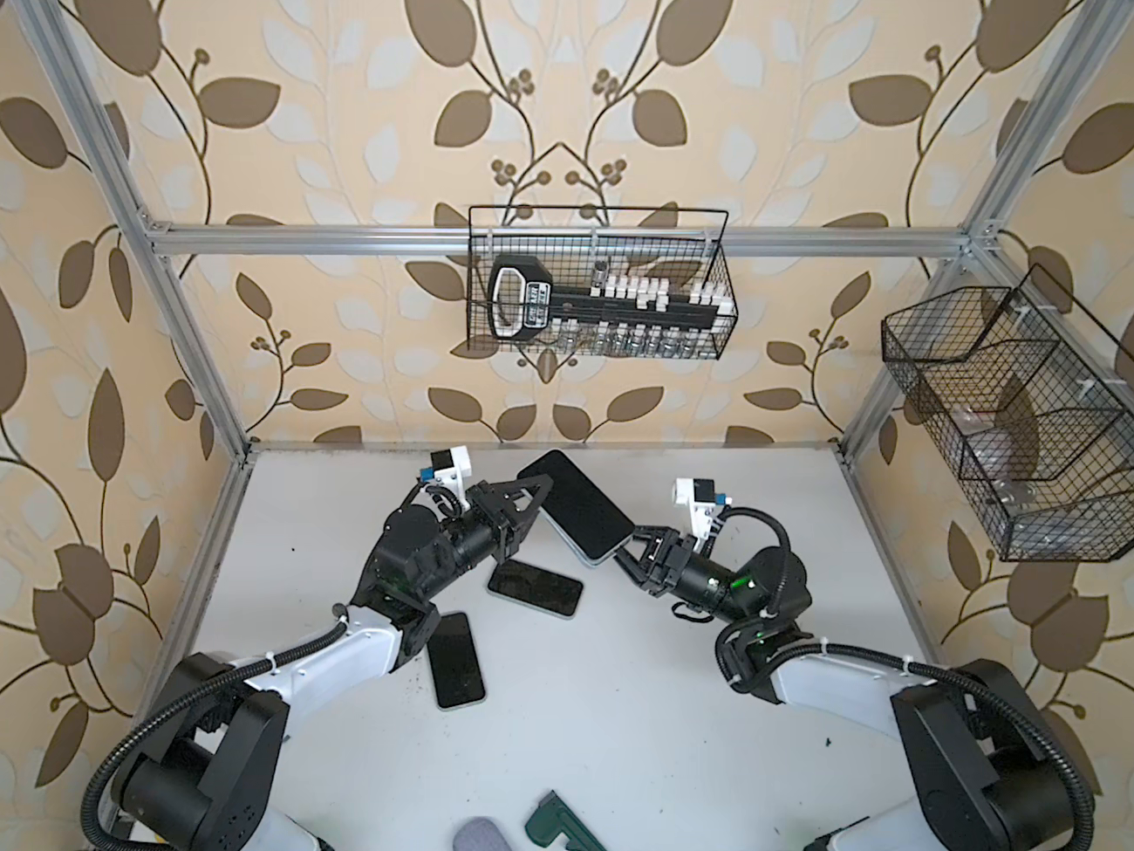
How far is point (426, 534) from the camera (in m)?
0.630
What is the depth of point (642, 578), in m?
0.718
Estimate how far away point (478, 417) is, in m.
1.220
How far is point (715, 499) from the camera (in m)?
0.758
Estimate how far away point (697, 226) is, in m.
0.924
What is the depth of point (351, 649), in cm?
57.2
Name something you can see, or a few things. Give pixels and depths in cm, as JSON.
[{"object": "left black smartphone", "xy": [453, 654], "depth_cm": 95.1}, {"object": "black socket tool set", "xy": [611, 314], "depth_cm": 85.0}, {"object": "middle black smartphone", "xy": [506, 573], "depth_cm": 104.6}]
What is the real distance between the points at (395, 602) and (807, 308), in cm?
81.9
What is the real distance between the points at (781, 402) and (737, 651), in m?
0.655
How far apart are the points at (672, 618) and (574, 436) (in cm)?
56.2
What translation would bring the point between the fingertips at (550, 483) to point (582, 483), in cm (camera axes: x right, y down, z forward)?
3.7, 0.1, -0.4
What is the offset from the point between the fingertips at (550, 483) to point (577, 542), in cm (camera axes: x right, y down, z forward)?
2.6, 6.9, -4.3
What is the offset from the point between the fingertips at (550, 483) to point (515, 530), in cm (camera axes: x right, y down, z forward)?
-4.3, 5.5, -5.2
